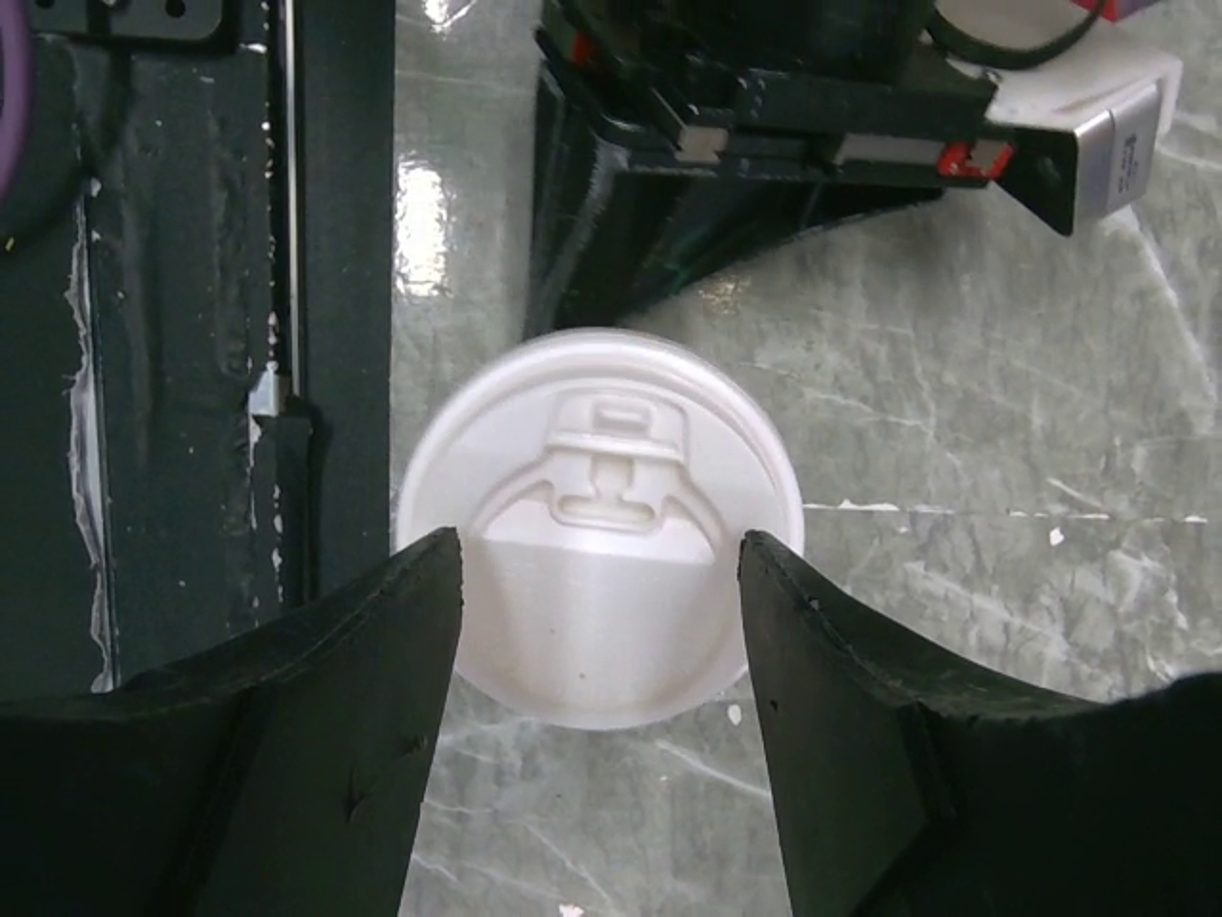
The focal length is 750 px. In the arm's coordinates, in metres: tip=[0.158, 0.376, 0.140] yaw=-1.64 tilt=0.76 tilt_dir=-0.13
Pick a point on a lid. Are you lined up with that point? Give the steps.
Lid: at (600, 469)
Going straight down, the gripper lands at: (598, 538)
Error right in the image ≈ 0.001 m
Error up in the image ≈ 0.015 m
Image right, in the arm's axes = (cos(yaw), sin(yaw)) = (cos(-1.64), sin(-1.64)) = (-0.069, -0.998)
Image up, in the arm's axes = (-sin(yaw), cos(yaw)) = (0.998, -0.069)
Move = error right × image right + error up × image up = 0.001 × (-0.069, -0.998) + 0.015 × (0.998, -0.069) = (0.015, -0.002) m
New position = tip + move = (0.158, 0.376) + (0.015, -0.002) = (0.173, 0.374) m
Distance to move = √(0.015² + (-0.002)²) = 0.015 m
Lined up (within 0.02 m)? 0.015 < 0.02, so yes
